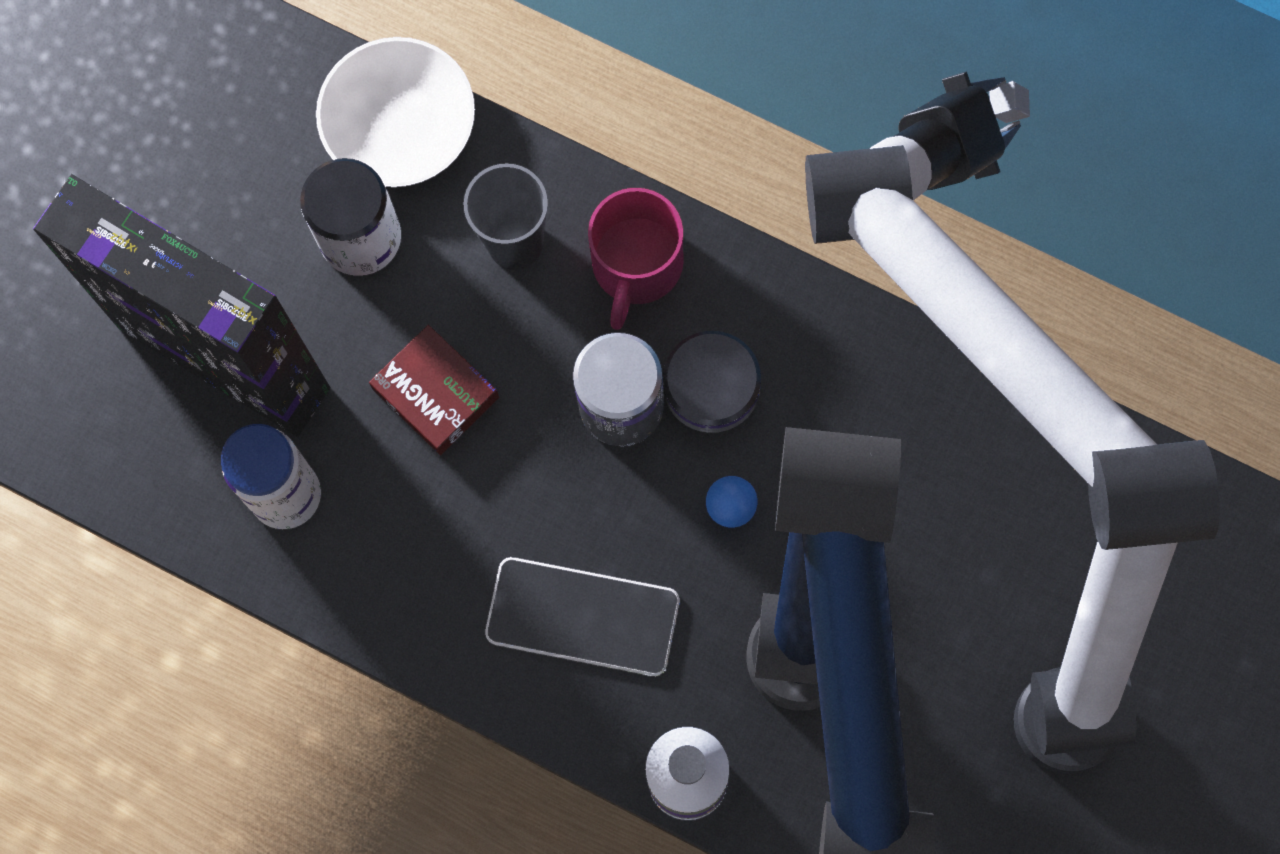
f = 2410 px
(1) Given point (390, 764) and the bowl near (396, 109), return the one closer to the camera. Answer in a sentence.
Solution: In the comparison between point (390, 764) and the bowl near (396, 109), the closer to the camera is the bowl near (396, 109).
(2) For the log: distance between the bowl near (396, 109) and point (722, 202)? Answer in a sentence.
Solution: The actual distance between the bowl near (396, 109) and point (722, 202) is close to 0.70 m.
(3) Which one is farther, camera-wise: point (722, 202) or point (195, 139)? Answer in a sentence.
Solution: Depth comparison of point (722, 202) and point (195, 139): the farther is point (722, 202).
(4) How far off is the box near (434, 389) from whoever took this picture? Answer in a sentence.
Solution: The box near (434, 389) sits 2.09 m from the camera.
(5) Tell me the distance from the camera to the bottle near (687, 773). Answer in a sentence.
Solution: The bottle near (687, 773) is at a depth of 1.90 m.
